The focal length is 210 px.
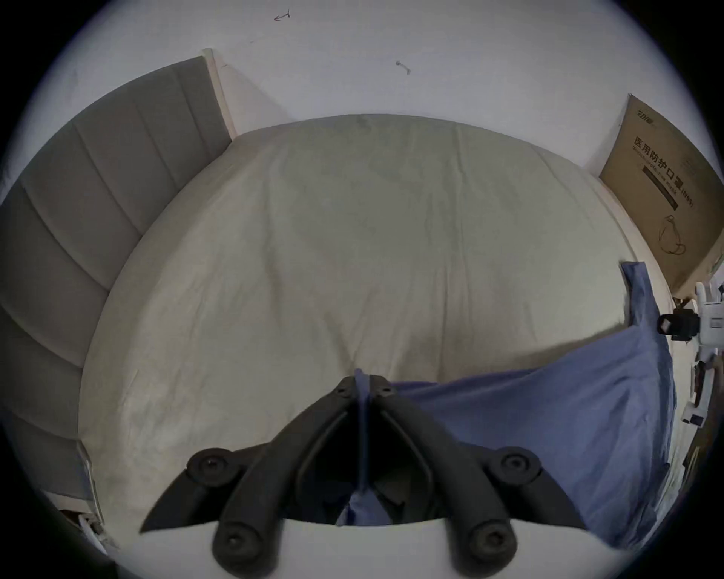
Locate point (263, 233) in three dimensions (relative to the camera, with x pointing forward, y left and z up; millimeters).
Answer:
(234, 118, 69)

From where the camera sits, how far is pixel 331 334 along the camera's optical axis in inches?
6.57

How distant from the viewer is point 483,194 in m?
0.263

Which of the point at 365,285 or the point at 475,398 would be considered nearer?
the point at 475,398

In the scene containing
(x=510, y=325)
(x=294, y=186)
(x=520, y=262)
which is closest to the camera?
(x=510, y=325)

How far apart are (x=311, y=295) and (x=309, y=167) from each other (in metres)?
0.255

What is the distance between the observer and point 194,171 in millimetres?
403

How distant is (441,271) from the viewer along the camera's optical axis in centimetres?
19.3

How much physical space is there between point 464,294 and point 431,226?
0.296 ft

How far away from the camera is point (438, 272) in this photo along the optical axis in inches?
7.60

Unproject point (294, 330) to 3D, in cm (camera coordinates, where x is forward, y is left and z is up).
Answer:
(16.9, 5.6, -3.3)

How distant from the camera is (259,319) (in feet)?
0.575

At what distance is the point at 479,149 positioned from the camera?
36.3 centimetres

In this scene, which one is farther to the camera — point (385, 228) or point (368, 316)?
point (385, 228)

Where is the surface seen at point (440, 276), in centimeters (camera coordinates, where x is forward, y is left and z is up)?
(19.1, -7.3, 1.3)

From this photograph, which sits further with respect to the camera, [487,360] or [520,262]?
[520,262]

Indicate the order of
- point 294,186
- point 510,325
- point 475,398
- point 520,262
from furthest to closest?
point 294,186
point 520,262
point 510,325
point 475,398

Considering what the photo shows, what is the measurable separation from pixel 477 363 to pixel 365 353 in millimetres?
90

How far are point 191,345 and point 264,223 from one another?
0.166 metres

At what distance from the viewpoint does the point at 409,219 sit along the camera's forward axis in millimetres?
232

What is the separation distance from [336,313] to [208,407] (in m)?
0.142

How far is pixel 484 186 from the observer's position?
0.275m

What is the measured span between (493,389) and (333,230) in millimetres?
216
